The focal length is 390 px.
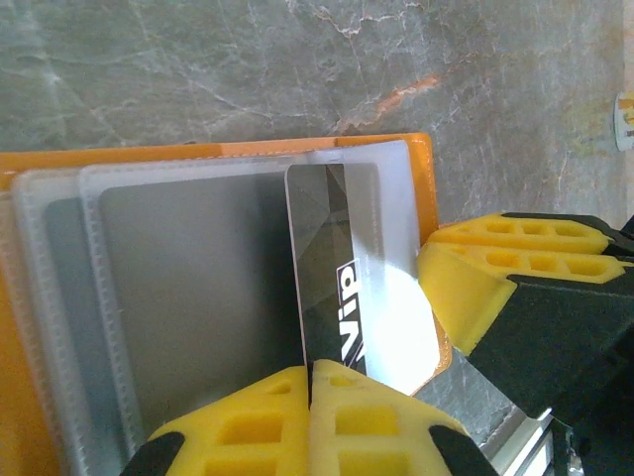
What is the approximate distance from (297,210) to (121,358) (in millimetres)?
50

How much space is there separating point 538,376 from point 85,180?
5.58 inches

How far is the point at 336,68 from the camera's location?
0.432 ft

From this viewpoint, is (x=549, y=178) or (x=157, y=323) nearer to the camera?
(x=157, y=323)

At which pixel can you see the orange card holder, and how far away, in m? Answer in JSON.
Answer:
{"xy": [150, 155], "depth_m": 0.088}

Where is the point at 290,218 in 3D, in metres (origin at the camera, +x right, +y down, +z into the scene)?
(-0.005, -0.005, 0.093)

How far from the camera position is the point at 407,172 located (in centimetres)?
15.0

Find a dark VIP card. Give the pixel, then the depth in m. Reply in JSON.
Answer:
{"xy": [326, 258], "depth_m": 0.103}

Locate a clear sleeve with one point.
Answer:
(391,189)

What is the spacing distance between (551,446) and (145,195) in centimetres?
35.8

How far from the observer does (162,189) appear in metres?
0.087

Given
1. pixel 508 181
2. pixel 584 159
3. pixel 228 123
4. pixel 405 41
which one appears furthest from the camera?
pixel 584 159

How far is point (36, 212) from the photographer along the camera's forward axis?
0.072m

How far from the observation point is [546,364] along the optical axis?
0.125m

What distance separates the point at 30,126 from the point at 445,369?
0.585ft

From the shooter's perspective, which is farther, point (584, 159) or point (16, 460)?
point (584, 159)

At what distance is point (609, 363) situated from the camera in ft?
0.400

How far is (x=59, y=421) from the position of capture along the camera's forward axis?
0.245 feet

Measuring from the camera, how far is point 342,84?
13.4cm

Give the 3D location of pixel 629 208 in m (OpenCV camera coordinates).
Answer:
(0.458, -0.044, 0.556)
